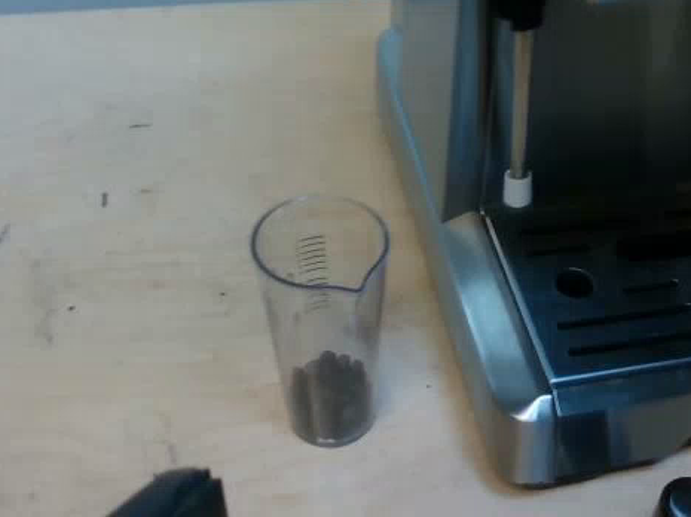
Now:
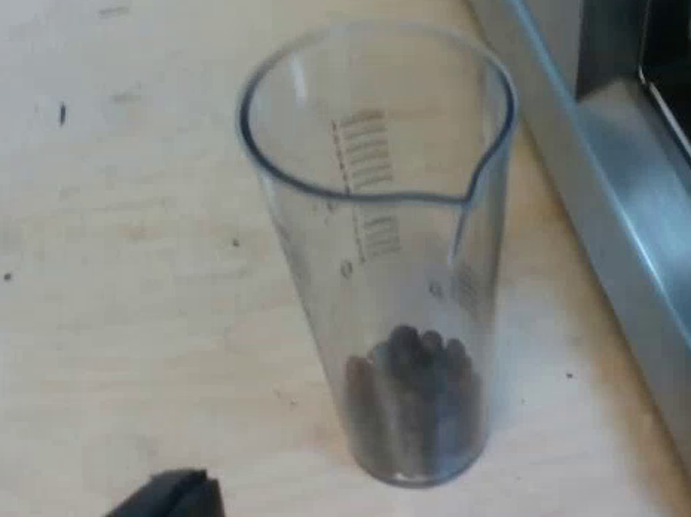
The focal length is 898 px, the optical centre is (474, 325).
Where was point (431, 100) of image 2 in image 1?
[348, 232]
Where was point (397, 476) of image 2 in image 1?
[318, 439]
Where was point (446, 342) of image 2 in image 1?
[352, 361]
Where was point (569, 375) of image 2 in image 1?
[428, 386]
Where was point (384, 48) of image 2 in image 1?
[325, 204]
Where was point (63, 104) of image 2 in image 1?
[104, 193]
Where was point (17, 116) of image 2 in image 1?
[73, 198]
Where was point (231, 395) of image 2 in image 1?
[218, 389]
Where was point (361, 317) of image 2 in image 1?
[304, 343]
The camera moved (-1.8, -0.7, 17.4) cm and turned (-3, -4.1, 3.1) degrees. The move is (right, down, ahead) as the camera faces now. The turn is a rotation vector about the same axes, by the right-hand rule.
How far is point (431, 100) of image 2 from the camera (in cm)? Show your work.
In image 1: (348, 232)
Lens distortion: small
Without the rotation = (348, 232) rotated by (3, 4.1, -3.1) degrees = (406, 190)
Shift in y = 190 - 100 = 90 px
Pixels from centre = 190 - 325 = -135 px
Depth = (focal length * move down - pixels from centre * move ahead) / shift = (898 * (-0.7) - (-135) * 17.4) / 90 = (-628.6 - (-2349)) / 90 = 1720.4 / 90 = 19.1 cm
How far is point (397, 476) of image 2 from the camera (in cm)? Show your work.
In image 1: (318, 439)
Lens distortion: small
Without the rotation = (318, 439) rotated by (3, 4.1, -3.1) degrees = (389, 397)
Shift in y = 397 - 476 = -79 px
Pixels from centre = 397 - 325 = 72 px
Depth = (focal length * move down - pixels from centre * move ahead) / shift = (898 * (-0.7) - 72 * 17.4) / (-79) = (-628.6 - 1252.8) / (-79) = -1881.4 / (-79) = 23.8 cm
